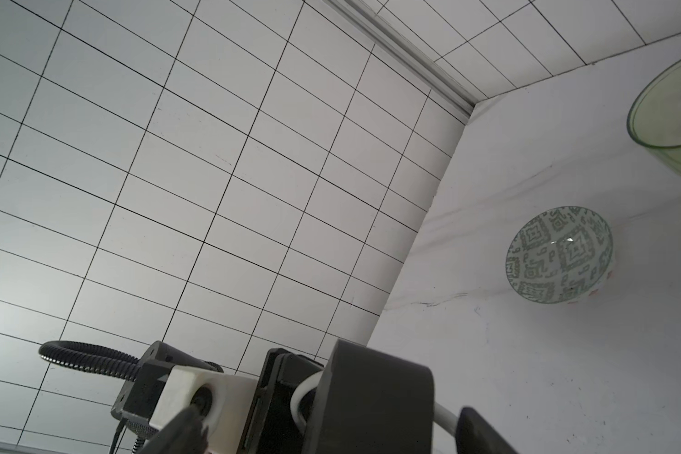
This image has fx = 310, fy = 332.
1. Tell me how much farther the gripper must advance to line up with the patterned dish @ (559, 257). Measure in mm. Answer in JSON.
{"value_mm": 295}
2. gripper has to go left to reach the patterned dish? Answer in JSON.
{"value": false}
